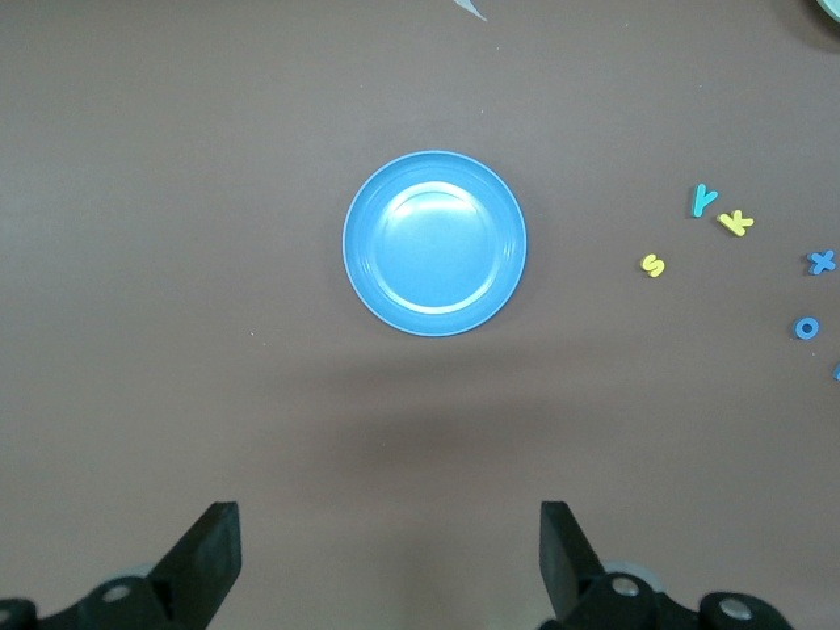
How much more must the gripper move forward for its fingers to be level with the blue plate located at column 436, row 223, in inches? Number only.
16.1

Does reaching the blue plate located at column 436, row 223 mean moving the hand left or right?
right

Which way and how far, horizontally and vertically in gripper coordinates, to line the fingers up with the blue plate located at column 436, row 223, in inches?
right 0.9 and up 5.2

